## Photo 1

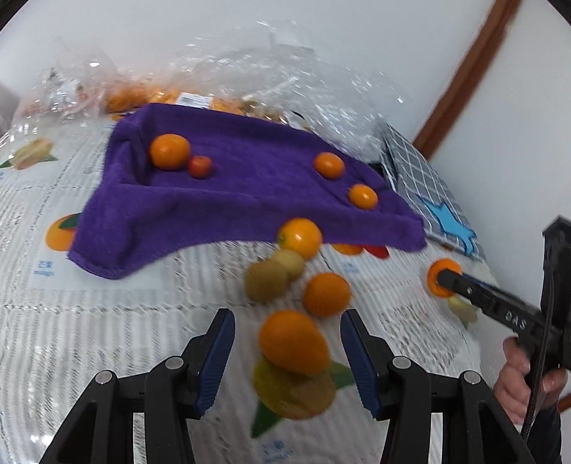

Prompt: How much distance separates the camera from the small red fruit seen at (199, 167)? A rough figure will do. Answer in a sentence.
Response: Relative to the camera, the small red fruit seen at (199, 167) sits at a depth of 22 centimetres.

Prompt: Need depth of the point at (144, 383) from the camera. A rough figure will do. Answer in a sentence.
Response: The distance from the camera to the point at (144, 383) is 7 centimetres.

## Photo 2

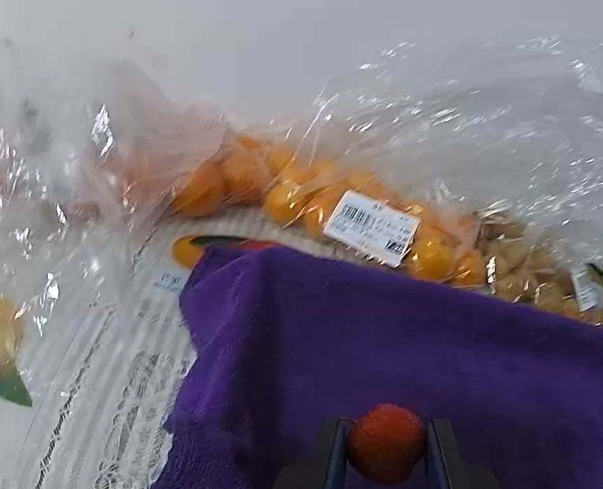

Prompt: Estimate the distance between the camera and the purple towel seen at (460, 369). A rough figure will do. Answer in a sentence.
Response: The photo places the purple towel seen at (460, 369) at a depth of 22 centimetres.

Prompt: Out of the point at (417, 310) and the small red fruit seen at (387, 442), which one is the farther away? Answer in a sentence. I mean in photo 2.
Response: Comparing the point at (417, 310) with the small red fruit seen at (387, 442), the object at greater depth is the point at (417, 310).

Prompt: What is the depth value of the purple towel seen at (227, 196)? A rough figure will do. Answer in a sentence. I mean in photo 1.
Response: From the look of it, the purple towel seen at (227, 196) is 17 centimetres from the camera.

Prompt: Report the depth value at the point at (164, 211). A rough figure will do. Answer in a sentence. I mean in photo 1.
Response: In camera coordinates, the point at (164, 211) has a depth of 15 centimetres.

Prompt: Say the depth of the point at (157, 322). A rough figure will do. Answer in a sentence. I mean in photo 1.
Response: The camera sees the point at (157, 322) at a depth of 12 centimetres.

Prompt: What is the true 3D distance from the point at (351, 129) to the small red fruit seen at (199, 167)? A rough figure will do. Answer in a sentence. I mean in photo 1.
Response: The straight-line distance between the point at (351, 129) and the small red fruit seen at (199, 167) is 31 centimetres.

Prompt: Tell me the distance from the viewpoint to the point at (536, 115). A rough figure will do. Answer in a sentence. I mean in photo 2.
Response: From the look of it, the point at (536, 115) is 30 centimetres from the camera.

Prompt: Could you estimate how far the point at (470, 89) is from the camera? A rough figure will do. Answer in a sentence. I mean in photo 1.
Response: The z-distance from the camera to the point at (470, 89) is 50 centimetres.

